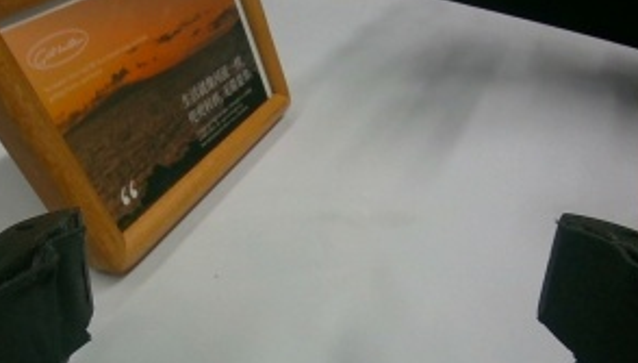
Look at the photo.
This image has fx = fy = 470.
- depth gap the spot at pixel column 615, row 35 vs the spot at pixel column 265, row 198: 26.7 cm
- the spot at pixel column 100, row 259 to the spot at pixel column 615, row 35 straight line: 54.8 cm
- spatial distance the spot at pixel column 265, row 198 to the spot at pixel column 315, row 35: 21.5 cm
